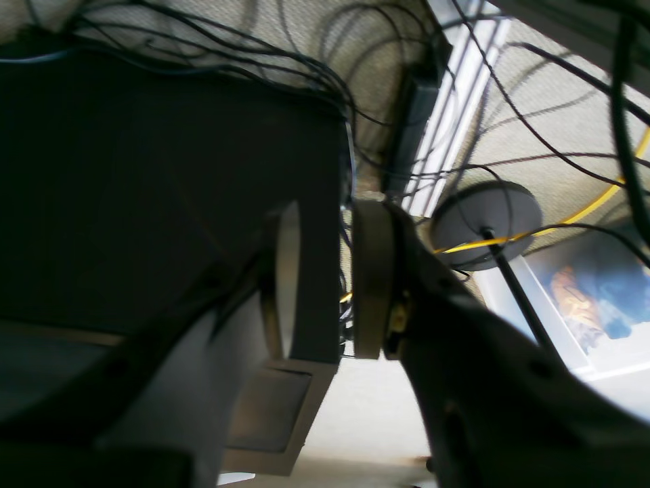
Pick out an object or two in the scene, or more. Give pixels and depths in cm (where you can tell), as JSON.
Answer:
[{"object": "dark computer case", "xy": [97, 190], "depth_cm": 31.8}, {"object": "carpeted floor", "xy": [367, 419]}]

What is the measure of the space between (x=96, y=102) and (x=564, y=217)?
827mm

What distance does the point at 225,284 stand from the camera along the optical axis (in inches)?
3.41

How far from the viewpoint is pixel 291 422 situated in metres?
0.293

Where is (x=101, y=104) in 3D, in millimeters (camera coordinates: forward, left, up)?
(422, 252, 158)

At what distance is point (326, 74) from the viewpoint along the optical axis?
0.578 metres

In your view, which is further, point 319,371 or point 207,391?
point 319,371

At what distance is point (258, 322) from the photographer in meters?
0.098

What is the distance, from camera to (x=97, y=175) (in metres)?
0.331

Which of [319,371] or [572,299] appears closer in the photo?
[319,371]

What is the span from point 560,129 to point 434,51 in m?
0.281

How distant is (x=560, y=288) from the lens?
2.580 ft

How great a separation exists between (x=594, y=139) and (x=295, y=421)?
696 millimetres

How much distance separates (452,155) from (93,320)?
0.590 m

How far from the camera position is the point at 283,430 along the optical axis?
0.988 ft

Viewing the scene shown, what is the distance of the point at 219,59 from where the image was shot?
57.1 centimetres

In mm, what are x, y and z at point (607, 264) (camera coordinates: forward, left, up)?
(768, -607, -45)

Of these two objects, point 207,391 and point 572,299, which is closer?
point 207,391
